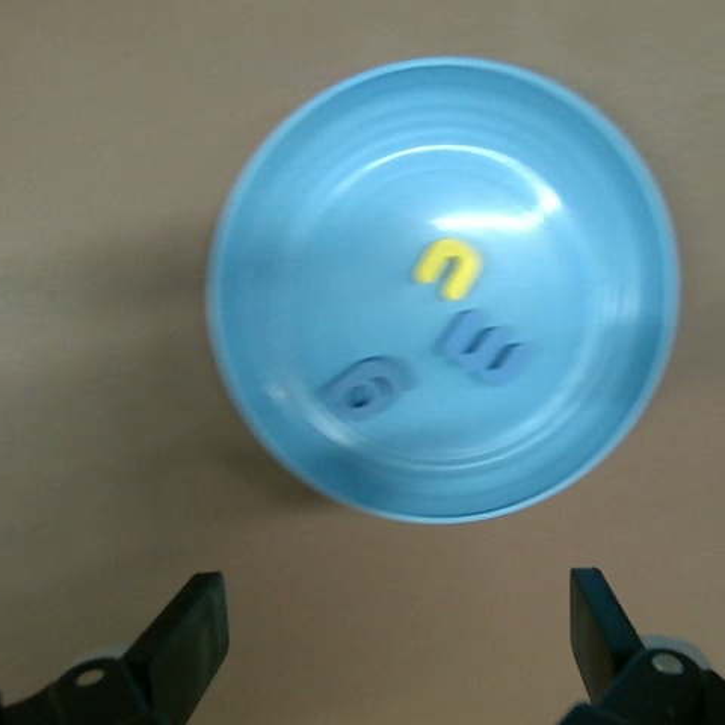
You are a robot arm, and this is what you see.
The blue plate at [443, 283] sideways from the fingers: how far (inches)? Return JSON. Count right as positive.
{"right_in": 0.6}

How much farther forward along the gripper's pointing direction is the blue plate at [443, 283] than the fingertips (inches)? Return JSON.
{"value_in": 4.4}

